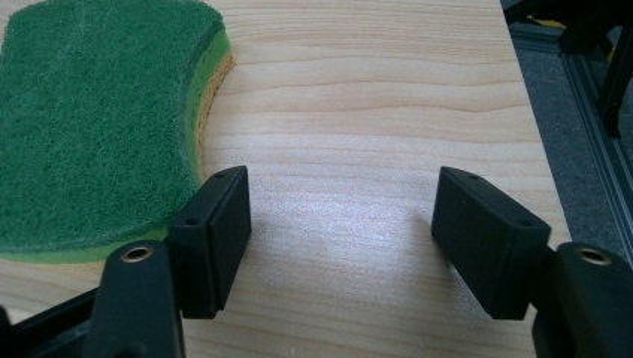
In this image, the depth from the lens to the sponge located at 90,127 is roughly four inches.
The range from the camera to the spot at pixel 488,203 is three inches.
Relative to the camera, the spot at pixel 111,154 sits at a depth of four inches.
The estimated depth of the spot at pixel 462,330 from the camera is four inches.
